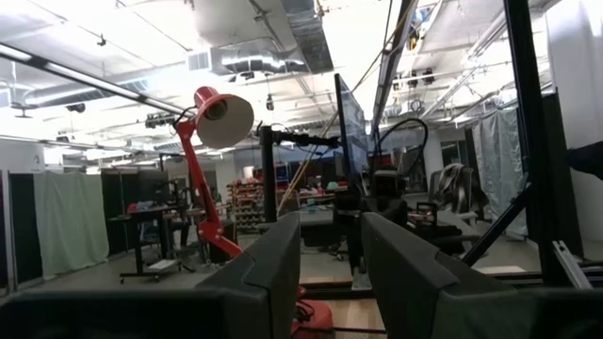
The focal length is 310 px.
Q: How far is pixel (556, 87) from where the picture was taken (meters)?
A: 3.053
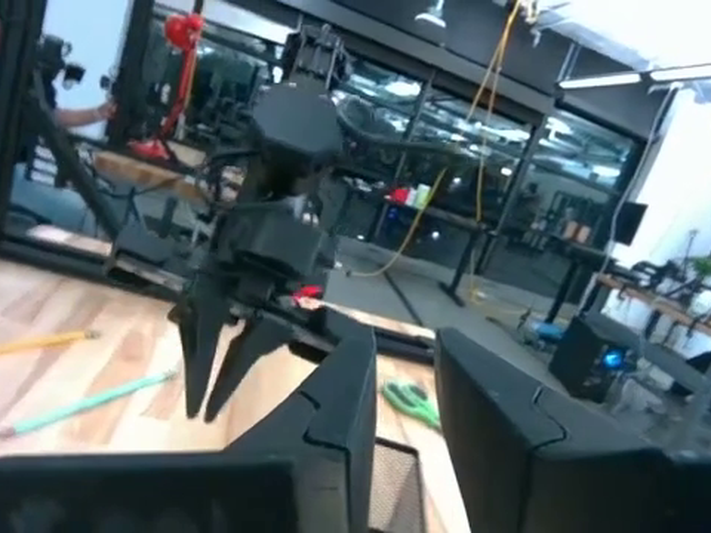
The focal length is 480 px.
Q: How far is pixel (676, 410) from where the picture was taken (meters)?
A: 3.173
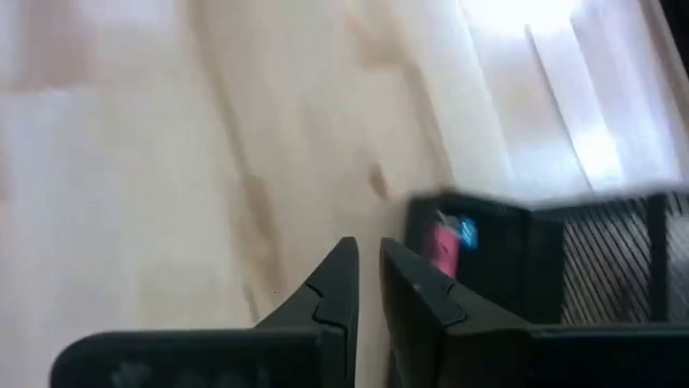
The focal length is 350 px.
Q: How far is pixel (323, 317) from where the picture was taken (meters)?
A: 0.061
